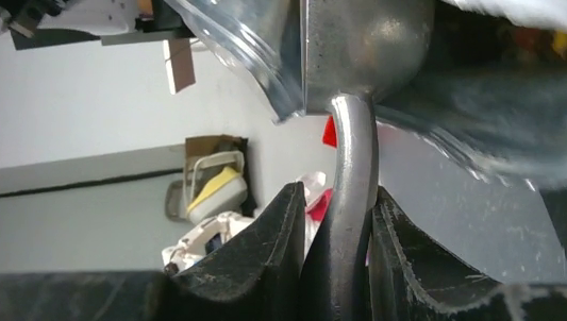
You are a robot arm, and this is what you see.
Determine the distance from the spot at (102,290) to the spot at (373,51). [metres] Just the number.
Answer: 0.106
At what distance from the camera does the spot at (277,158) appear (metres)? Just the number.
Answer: 2.600
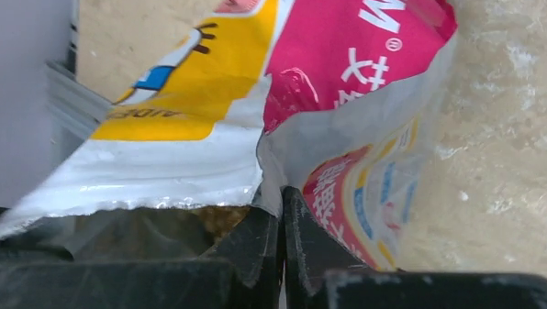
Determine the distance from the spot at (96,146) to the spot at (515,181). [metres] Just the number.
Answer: 0.343
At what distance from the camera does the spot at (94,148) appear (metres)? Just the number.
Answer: 0.137
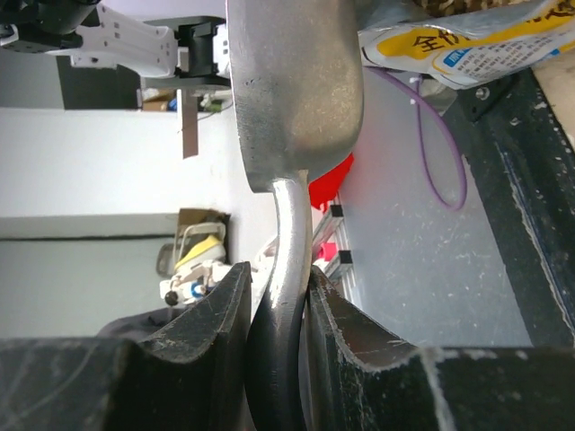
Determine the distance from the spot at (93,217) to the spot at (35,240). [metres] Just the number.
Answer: 0.522
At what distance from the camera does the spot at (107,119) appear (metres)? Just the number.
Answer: 2.783
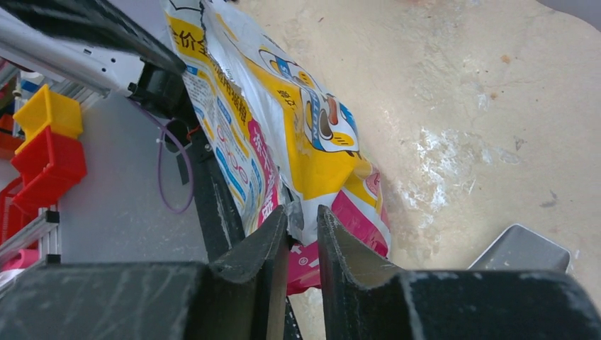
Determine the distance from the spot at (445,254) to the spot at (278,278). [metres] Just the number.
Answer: 0.311
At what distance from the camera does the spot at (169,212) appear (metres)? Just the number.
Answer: 0.562
